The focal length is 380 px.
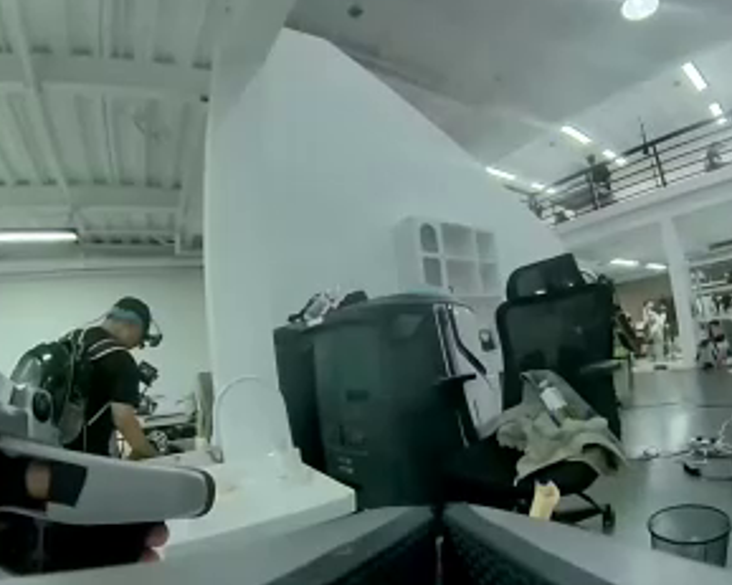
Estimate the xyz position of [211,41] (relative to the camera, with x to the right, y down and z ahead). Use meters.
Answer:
(-0.919, -1.410, 1.975)

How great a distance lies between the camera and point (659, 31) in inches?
155.28

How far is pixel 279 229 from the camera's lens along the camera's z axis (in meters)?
2.554

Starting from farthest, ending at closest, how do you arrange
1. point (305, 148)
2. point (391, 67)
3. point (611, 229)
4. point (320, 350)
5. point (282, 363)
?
point (391, 67) > point (611, 229) > point (305, 148) > point (282, 363) > point (320, 350)

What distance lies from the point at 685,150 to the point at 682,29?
1843mm

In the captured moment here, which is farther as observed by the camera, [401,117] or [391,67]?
[391,67]

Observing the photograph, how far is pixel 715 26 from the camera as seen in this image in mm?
3363

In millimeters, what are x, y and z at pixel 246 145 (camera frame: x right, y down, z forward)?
(-578, -695, 1791)

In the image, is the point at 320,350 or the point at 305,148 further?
the point at 305,148

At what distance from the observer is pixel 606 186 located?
18.021ft

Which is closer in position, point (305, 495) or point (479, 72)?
point (305, 495)

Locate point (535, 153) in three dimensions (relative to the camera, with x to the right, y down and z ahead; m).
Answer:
(3.211, -2.783, 6.760)

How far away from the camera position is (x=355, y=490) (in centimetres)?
139.2

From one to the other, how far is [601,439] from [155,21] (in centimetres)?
272.5

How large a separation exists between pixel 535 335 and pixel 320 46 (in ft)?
10.543

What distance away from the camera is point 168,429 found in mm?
2275

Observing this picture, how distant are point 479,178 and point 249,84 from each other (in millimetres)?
2768

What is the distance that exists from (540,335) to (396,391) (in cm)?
62.8

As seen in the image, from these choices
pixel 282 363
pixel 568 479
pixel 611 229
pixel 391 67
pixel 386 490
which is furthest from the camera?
pixel 391 67

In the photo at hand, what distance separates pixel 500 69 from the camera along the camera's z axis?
5821 millimetres

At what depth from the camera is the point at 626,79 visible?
469.8 centimetres

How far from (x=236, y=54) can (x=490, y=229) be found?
2782 millimetres

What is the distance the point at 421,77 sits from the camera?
6146 millimetres
